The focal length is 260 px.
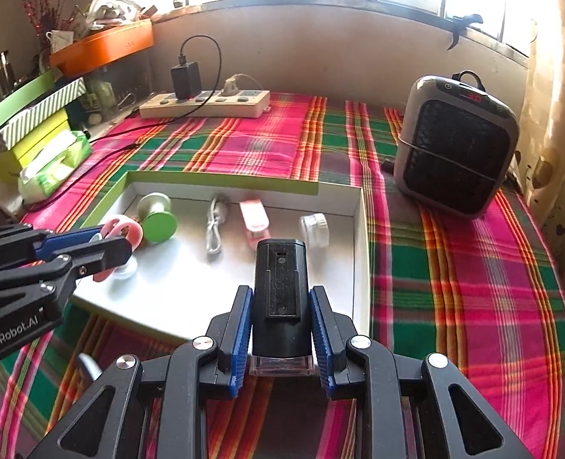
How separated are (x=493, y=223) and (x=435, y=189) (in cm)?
10.6

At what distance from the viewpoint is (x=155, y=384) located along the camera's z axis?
0.204ft

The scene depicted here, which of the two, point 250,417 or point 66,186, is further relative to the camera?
point 66,186

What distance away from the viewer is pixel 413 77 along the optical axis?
398 mm

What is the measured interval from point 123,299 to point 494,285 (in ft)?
1.085

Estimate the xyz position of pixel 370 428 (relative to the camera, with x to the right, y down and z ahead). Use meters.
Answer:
(0.021, 0.046, 0.045)

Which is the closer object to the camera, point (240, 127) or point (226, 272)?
point (226, 272)

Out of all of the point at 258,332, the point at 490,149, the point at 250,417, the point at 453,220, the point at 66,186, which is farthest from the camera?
the point at 66,186

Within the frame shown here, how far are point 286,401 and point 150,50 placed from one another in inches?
28.80

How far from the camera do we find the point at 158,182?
9.56 inches

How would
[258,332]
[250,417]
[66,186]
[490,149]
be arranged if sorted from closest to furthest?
[258,332] → [250,417] → [490,149] → [66,186]

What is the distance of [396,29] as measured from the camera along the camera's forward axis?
34.4cm

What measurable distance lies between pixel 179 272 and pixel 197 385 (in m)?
0.149

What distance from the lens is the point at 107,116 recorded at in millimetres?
452

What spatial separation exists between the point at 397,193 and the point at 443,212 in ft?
0.186

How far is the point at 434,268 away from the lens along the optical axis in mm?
197

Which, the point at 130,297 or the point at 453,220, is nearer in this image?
the point at 130,297

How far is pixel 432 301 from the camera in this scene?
0.575 feet

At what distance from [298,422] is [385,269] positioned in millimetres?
134

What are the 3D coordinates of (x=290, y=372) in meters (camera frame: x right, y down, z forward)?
(0.003, 0.060, 0.097)

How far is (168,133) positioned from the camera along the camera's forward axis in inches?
14.57

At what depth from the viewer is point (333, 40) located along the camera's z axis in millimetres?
400

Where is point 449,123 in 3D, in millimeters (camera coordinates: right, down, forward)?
(147, -93, 179)
